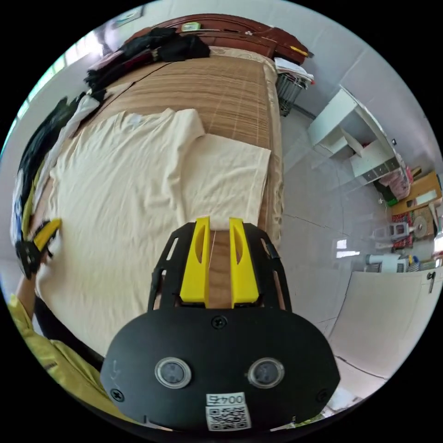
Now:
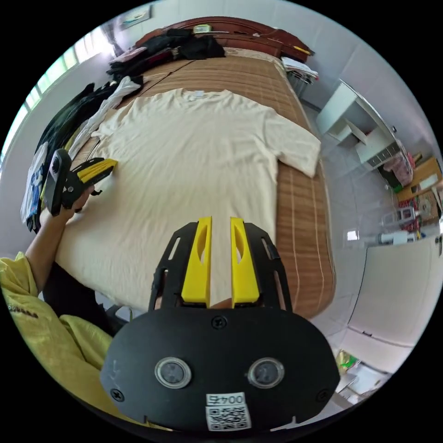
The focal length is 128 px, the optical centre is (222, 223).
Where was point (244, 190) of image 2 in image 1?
[147, 277]
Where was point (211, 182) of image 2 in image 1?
[119, 263]
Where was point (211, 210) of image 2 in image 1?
[119, 293]
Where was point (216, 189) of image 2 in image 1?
[122, 272]
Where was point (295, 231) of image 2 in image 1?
hidden
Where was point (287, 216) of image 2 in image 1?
hidden
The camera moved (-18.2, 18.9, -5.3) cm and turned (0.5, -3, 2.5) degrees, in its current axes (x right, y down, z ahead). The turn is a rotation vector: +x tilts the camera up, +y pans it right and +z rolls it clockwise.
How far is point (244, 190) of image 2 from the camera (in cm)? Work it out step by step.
Same point in image 1: (147, 277)
Lens distortion: too large to triangulate
Depth by eye ≈ 27.6 cm
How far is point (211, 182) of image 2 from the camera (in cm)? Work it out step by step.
Same point in image 1: (119, 263)
Lens distortion: too large to triangulate
Depth by eye ≈ 27.6 cm
